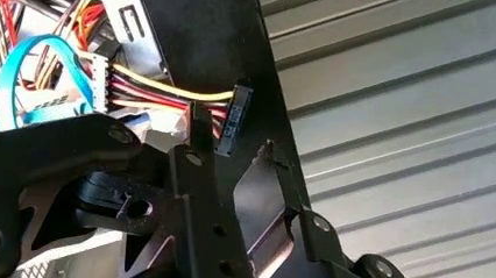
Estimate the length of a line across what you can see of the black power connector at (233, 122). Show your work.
True size ≈ 2.4 cm
Edge pixels: (223, 154), (246, 86)
Apparent size = √((246 - 223)² + (154 - 86)²) = 72 px
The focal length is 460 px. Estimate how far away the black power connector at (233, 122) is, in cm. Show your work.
Distance = focal length · true size / apparent size = 460 · 2.4 / 72 = 15.3 cm
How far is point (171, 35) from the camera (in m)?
0.149
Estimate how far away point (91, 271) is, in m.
0.306
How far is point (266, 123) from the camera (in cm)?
16.5
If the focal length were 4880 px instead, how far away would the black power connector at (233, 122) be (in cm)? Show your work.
Distance = focal length · true size / apparent size = 4880 · 2.4 / 72 = 162.7 cm
